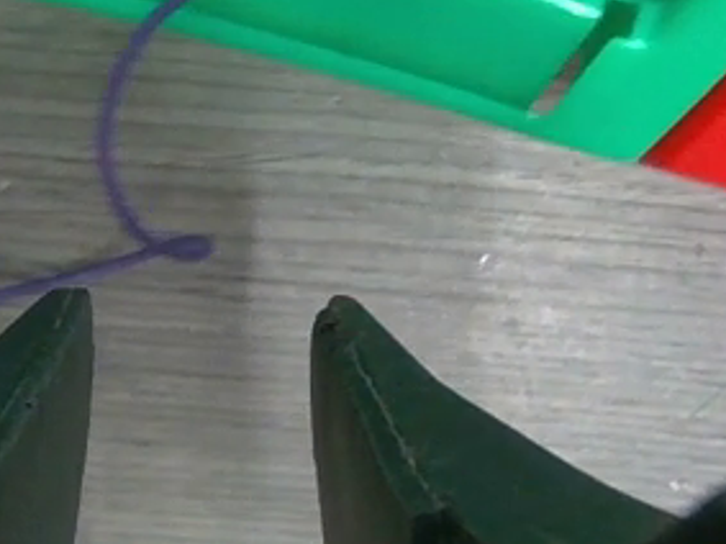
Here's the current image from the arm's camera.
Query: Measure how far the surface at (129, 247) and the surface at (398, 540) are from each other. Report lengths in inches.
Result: 4.3
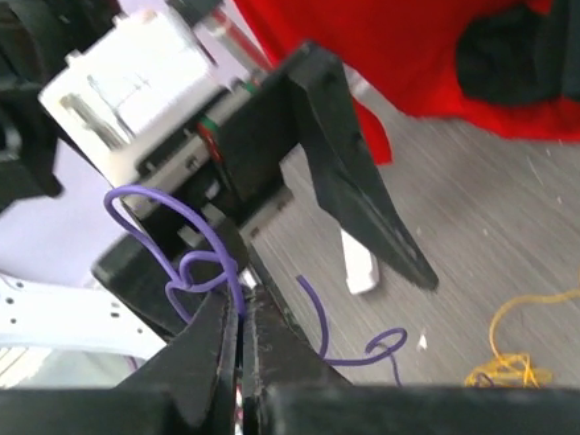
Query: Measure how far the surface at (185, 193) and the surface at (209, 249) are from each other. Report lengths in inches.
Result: 1.0
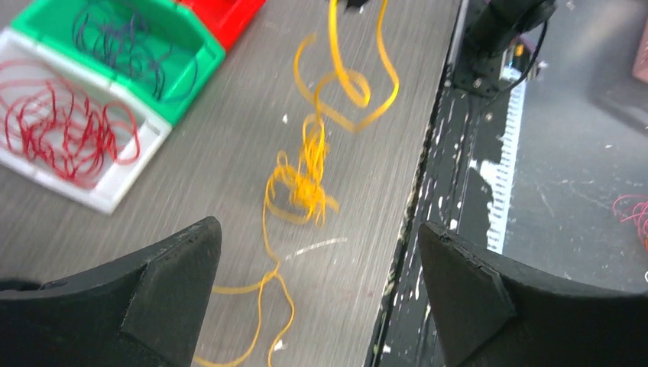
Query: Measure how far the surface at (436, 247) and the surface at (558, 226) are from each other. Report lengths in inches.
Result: 17.2
